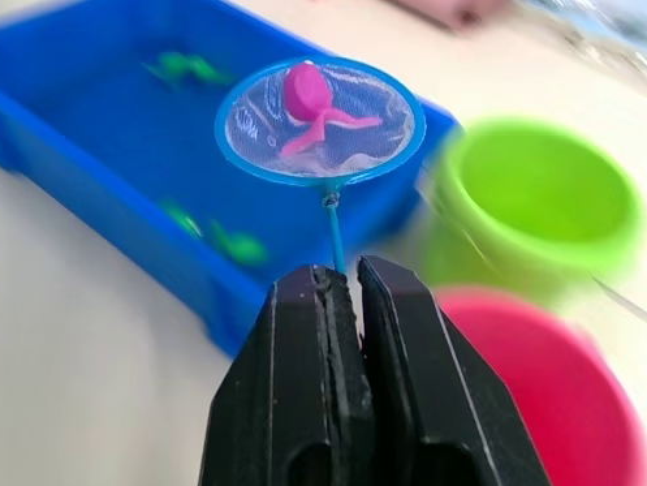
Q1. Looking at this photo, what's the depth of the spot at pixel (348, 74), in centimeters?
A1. The spot at pixel (348, 74) sits about 20.5 centimeters away.

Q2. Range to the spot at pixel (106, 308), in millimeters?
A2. 299 millimeters, roughly.

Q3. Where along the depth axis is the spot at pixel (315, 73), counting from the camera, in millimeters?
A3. Close to 203 millimeters.

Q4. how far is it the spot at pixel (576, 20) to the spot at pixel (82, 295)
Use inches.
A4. Estimated: 23.4 inches.

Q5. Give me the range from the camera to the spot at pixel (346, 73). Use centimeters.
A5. It's about 20.6 centimeters away.

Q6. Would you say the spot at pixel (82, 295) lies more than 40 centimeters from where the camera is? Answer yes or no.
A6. no

